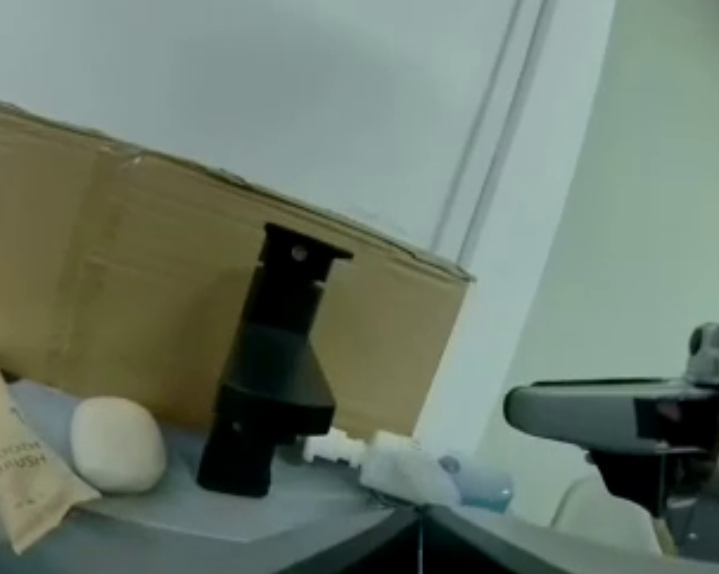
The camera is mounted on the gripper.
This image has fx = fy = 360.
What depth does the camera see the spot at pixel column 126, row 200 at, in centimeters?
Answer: about 25.6 centimeters
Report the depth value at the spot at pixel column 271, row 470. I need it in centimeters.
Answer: about 25.0 centimeters
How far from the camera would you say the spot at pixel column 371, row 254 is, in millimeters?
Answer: about 299 millimeters
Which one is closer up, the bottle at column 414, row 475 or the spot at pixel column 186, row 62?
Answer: the bottle at column 414, row 475
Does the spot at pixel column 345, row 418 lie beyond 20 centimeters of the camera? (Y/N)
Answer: Y
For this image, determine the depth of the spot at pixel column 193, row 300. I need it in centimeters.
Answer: about 26.9 centimeters
